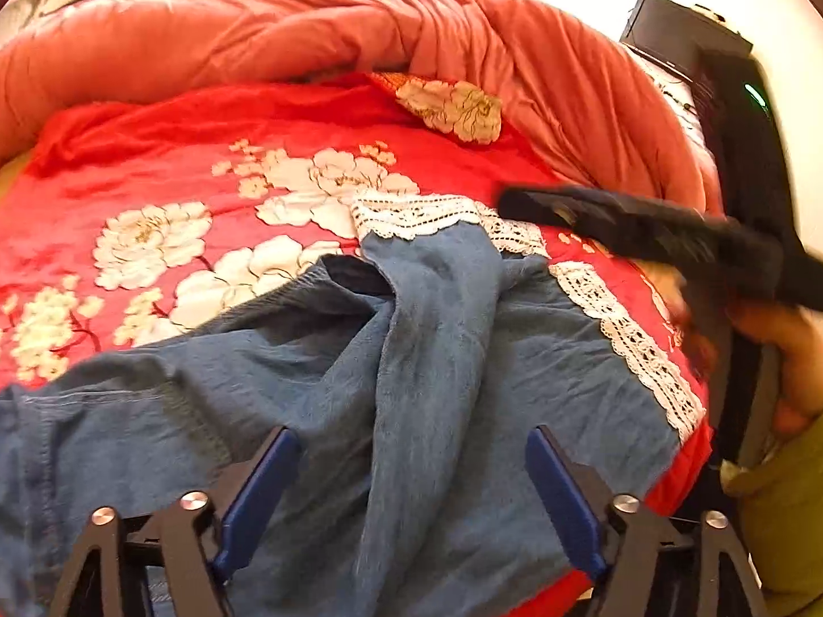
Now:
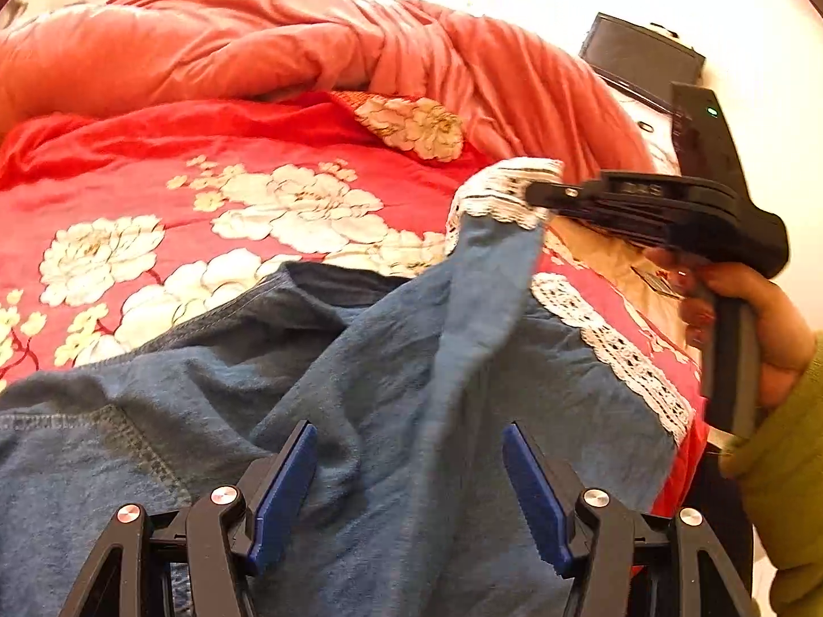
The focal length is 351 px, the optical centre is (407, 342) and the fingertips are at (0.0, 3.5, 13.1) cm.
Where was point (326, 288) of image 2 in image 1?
[361, 277]
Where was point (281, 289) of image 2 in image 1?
[318, 281]
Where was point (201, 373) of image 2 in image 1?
[249, 353]
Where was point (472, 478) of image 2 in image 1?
[473, 456]
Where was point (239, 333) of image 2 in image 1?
[283, 317]
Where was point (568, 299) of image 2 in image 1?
[592, 289]
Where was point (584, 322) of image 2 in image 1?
[605, 313]
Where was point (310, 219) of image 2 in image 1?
[350, 204]
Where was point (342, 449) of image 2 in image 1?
[366, 426]
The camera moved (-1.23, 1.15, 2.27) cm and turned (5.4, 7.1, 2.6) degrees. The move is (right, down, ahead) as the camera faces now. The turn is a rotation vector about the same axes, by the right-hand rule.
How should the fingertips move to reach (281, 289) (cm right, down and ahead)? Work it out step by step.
Match in image 1: (318, 281)
Lens distortion: small
Without the rotation = (318, 281) rotated by (-5.4, -7.1, -2.6) degrees = (269, 318)
Shift in y = 318 - 289 = 29 px
Pixels from centre = 318 - 342 = -24 px
Depth = (focal length · move down - pixels from centre · move ahead) / shift = (351 · 1.15 - (-24) · 2.27) / 29 = (403.65 - (-54.48)) / 29 = 458.13 / 29 = 15.8 cm
Right of the camera ≈ -6.0 cm
Down from the camera ≈ -2.6 cm
Offset = (right, down, depth) - fingertips = (-6.0, -2.6, 15.8) - (0.0, 3.5, 13.1) = (-6.0, -6.1, 2.7) cm
Would closing now pinch that exact spot? no
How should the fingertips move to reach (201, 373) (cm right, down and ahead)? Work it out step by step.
Match in image 1: (249, 353)
Lens distortion: too large to triangulate
Depth ≈ 12.2 cm
Right of the camera ≈ -8.2 cm
Down from the camera ≈ 1.2 cm
Offset = (right, down, depth) - fingertips = (-8.2, 1.2, 12.2) - (0.0, 3.5, 13.1) = (-8.2, -2.3, -0.9) cm
Would closing now pinch that exact spot? no
